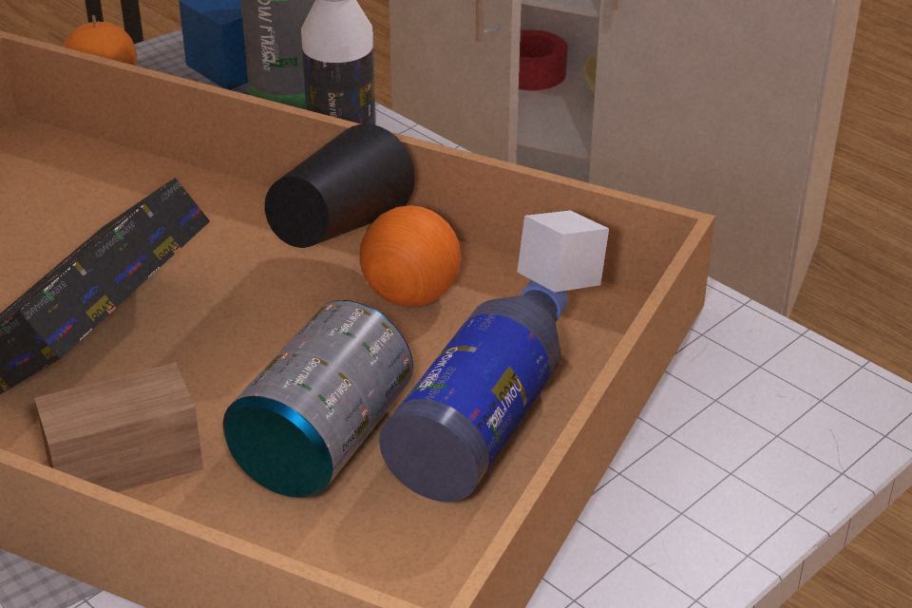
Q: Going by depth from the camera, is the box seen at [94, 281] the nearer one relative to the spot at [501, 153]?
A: yes
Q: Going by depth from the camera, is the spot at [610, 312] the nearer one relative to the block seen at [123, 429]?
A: no
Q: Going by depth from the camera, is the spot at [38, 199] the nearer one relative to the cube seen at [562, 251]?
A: no
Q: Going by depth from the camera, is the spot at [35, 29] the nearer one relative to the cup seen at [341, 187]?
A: no
